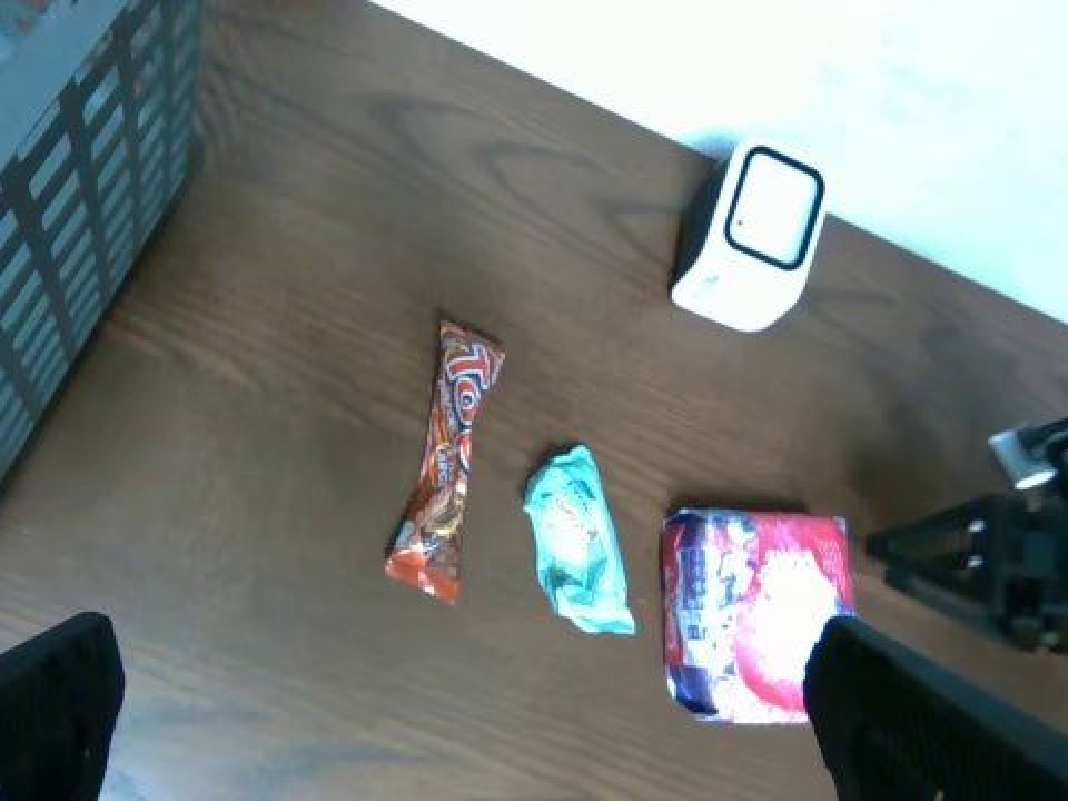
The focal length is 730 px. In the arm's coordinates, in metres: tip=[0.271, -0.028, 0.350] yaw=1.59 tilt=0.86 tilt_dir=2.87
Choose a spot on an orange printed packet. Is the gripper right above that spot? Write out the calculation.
Orange printed packet: at (421, 564)
Where the gripper would land: (263, 664)
Gap right in the picture ≈ 0.090 m
Gap up in the picture ≈ 0.060 m
Picture right, in the arm's axes = (cos(yaw), sin(yaw)) = (cos(1.59), sin(1.59)) = (-0.019, 1.000)
Picture up, in the arm's axes = (-sin(yaw), cos(yaw)) = (-1.000, -0.019)
Move = gap right × picture right + gap up × picture up = 0.090 × (-0.019, 1.000) + 0.060 × (-1.000, -0.019) = (-0.062, 0.089) m
Target = tip + move = (0.271, -0.028) + (-0.062, 0.089) = (0.209, 0.061) m
Distance to move = √((-0.062)² + 0.089²) = 0.108 m
Lined up (within 0.02 m)? 0.108 ≥ 0.02, so no
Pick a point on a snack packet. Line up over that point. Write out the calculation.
Snack packet: at (757, 579)
Where the gripper would land: (263, 664)
Gap right in the picture ≈ 0.298 m
Gap up in the picture ≈ 0.052 m
Picture right, in the arm's axes = (cos(yaw), sin(yaw)) = (cos(1.59), sin(1.59)) = (-0.019, 1.000)
Picture up, in the arm's axes = (-sin(yaw), cos(yaw)) = (-1.000, -0.019)
Move = gap right × picture right + gap up × picture up = 0.298 × (-0.019, 1.000) + 0.052 × (-1.000, -0.019) = (-0.058, 0.297) m
Target = tip + move = (0.271, -0.028) + (-0.058, 0.297) = (0.213, 0.269) m
Distance to move = √((-0.058)² + 0.297²) = 0.303 m
Lined up to begin with (within 0.02 m)? 0.303 ≥ 0.02, so no
